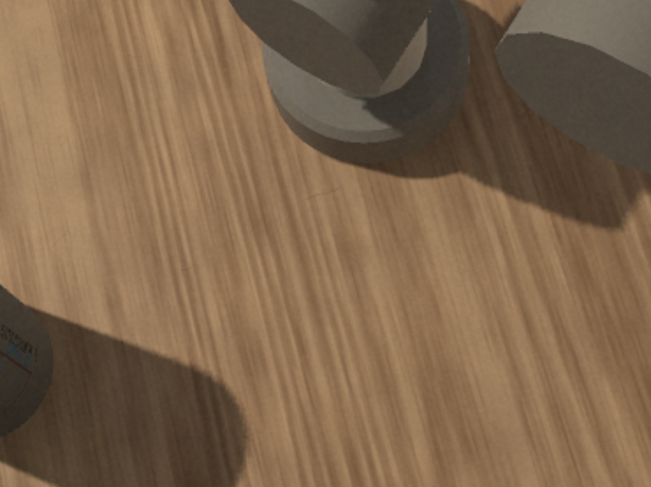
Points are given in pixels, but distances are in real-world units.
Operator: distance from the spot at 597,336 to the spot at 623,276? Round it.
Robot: 0.03 meters
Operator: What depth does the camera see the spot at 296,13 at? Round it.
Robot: 0.52 meters
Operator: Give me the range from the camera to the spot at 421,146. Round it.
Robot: 0.64 meters
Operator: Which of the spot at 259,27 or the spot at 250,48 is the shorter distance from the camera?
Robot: the spot at 259,27
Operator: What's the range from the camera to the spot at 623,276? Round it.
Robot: 0.62 meters
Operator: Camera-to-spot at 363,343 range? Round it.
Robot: 0.62 meters
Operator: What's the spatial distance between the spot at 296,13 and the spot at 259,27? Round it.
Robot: 0.04 meters
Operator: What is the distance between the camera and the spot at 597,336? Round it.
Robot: 0.62 meters
